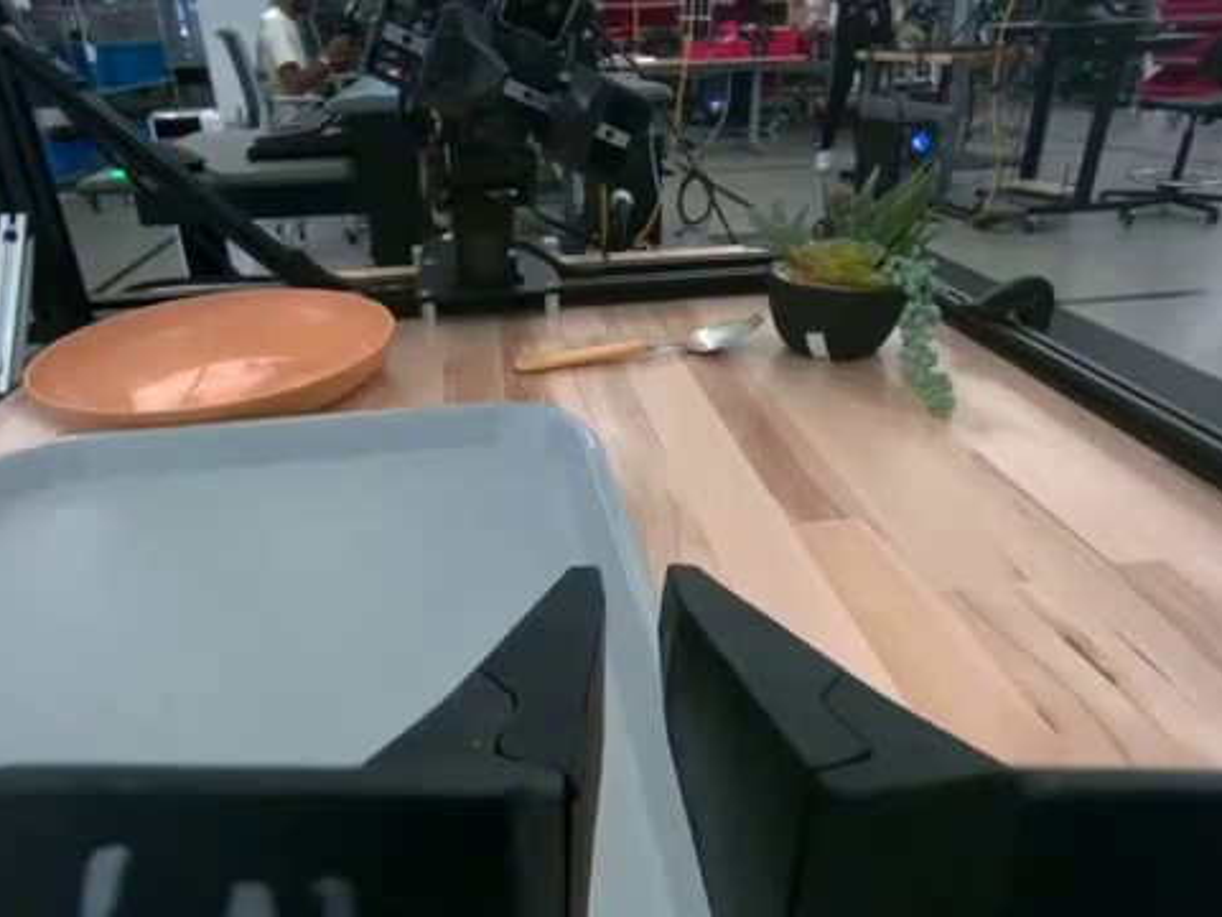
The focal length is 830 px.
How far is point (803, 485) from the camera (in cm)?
44.6
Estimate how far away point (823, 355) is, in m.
0.602
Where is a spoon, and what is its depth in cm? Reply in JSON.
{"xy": [716, 334], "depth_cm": 63.2}
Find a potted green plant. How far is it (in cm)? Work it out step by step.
Location: (854, 284)
Opposite edges: (769, 304), (937, 290)
Apparent size = sqrt((937 - 769)^2 + (304 - 290)^2) = 169 px
Physical size: about 11.4 cm
Distance = focal length * physical size / apparent size = 830 * 11.4 / 169 = 56.0 cm
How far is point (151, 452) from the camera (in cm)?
47.0
